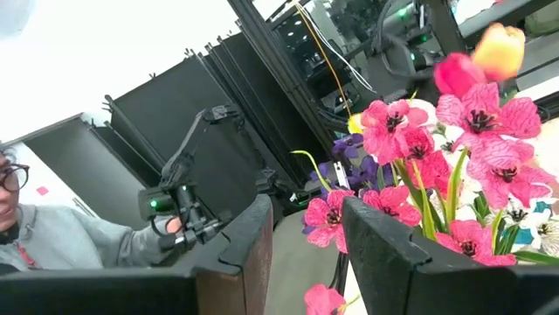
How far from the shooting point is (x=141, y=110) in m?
2.337

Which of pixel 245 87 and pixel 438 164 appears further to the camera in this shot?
pixel 245 87

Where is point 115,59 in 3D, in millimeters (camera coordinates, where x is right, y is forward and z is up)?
(-1735, 2875, 1013)

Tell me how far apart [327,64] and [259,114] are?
1.254 m

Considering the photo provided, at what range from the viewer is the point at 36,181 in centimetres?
283.5

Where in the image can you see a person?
(52, 236)

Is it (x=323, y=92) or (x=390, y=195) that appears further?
(x=323, y=92)

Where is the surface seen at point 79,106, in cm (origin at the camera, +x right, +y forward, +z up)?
(-211.3, 286.9, 53.5)

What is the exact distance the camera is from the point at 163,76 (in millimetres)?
2500

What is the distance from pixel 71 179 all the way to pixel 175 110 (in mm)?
1648

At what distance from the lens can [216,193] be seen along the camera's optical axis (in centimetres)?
258.5

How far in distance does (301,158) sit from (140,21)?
7.360ft

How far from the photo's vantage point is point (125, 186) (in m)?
3.168

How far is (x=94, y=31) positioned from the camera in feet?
9.117

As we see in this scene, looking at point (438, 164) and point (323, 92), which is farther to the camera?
point (323, 92)

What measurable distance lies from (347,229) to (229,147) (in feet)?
8.868

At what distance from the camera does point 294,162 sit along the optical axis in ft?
10.451

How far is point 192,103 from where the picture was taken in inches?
102.62
